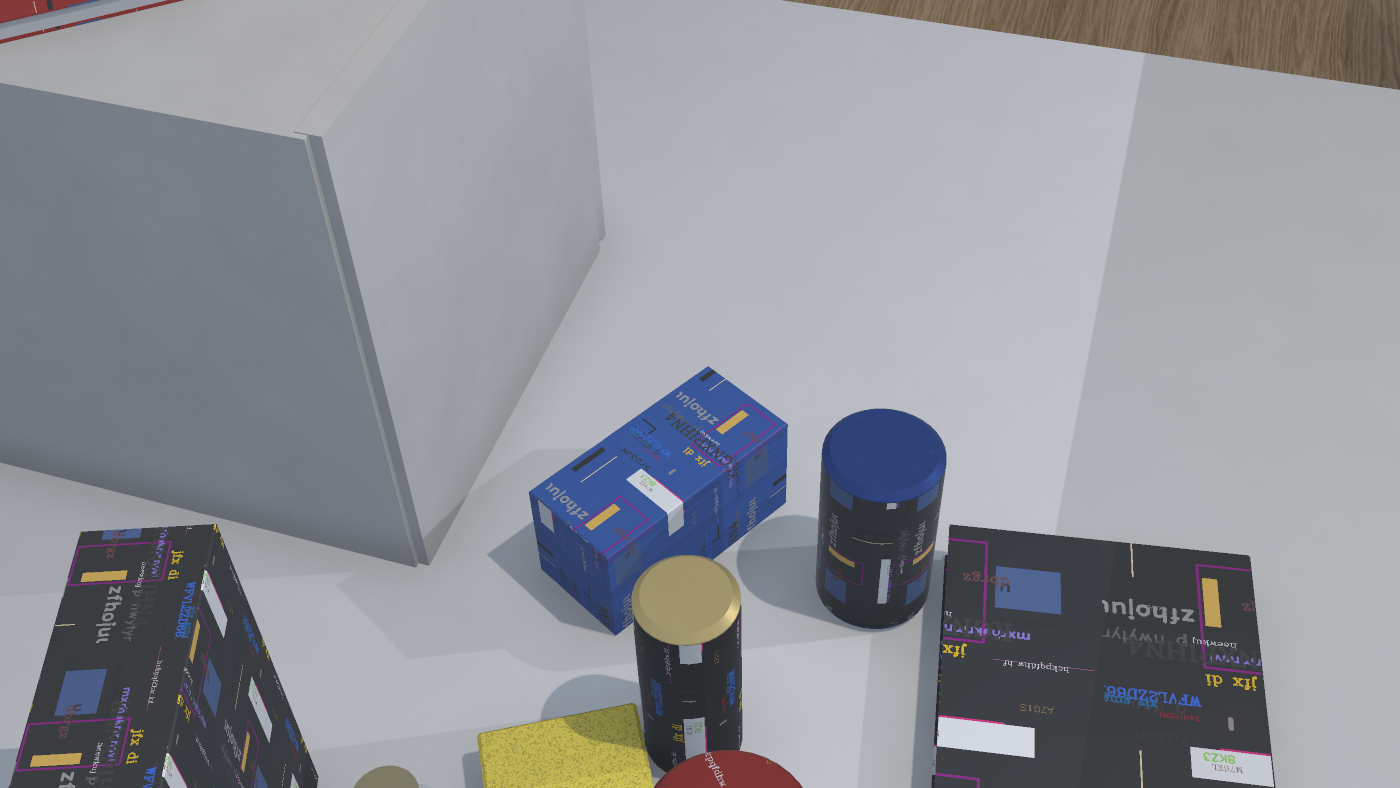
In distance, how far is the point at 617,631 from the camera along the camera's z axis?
0.887 metres

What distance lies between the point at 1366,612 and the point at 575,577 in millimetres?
454

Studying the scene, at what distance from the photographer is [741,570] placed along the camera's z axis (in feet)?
3.016

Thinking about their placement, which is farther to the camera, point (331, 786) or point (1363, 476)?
point (1363, 476)

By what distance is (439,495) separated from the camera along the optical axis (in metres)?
0.920

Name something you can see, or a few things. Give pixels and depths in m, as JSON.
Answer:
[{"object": "box", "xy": [660, 493], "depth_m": 0.866}]

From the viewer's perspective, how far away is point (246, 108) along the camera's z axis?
713mm

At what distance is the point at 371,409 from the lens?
82.6 centimetres

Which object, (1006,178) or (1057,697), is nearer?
(1057,697)

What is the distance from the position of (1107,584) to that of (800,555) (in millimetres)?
178

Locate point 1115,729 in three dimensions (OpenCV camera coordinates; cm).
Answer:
(21.6, 17.4, 80.5)

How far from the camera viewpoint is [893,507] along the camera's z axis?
80.4 centimetres

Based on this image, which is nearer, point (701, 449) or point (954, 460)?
point (701, 449)

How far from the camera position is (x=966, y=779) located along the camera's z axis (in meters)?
0.788

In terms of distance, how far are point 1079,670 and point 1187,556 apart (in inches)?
4.14

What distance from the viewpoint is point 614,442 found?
0.893 metres

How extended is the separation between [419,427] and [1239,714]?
46.8 cm

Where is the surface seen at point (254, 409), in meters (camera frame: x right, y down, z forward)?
(-0.248, 0.009, 0.861)
